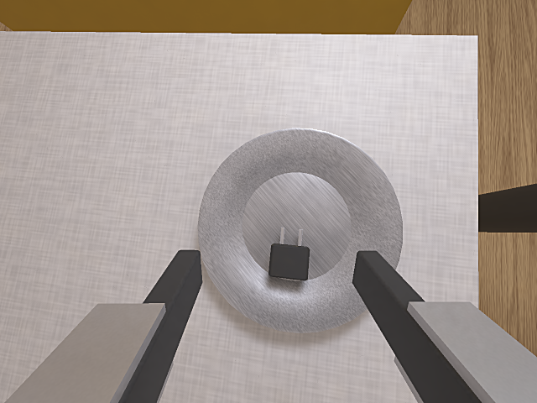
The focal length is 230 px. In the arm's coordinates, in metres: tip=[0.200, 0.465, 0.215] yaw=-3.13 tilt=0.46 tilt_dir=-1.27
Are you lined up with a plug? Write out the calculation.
Plug: at (289, 259)
Spot straight below the gripper: (285, 249)
Gap right in the picture: about 0.005 m
Gap up in the picture: about -0.011 m
Picture right, in the arm's axes = (cos(yaw), sin(yaw)) = (cos(-3.13), sin(-3.13)) = (-1.000, -0.012)
Picture up, in the arm's axes = (-sin(yaw), cos(yaw)) = (0.012, -1.000)
Move = gap right * picture right + gap up * picture up = 0.005 * (-1.000, -0.012) + (-0.011) * (0.012, -1.000) = (-0.005, 0.011) m
New position = tip + move = (0.200, 0.465) + (-0.005, 0.011) = (0.195, 0.476) m
Length of the move = sqrt((-0.005)^2 + 0.011^2) = 0.012 m
Lined up (within 0.02 m)? 0.012 < 0.02, so yes
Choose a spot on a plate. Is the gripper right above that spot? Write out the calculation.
Plate: at (294, 198)
Spot straight below the gripper: (285, 249)
Gap right in the picture: about 0.011 m
Gap up in the picture: about 0.056 m
Picture right, in the arm's axes = (cos(yaw), sin(yaw)) = (cos(-3.13), sin(-3.13)) = (-1.000, -0.012)
Picture up, in the arm's axes = (-sin(yaw), cos(yaw)) = (0.012, -1.000)
Move = gap right * picture right + gap up * picture up = 0.011 * (-1.000, -0.012) + 0.056 * (0.012, -1.000) = (-0.010, -0.056) m
New position = tip + move = (0.200, 0.465) + (-0.010, -0.056) = (0.190, 0.409) m
Length of the move = sqrt((-0.010)^2 + (-0.056)^2) = 0.057 m
Lined up (within 0.02 m)? 0.057 >= 0.02, so no
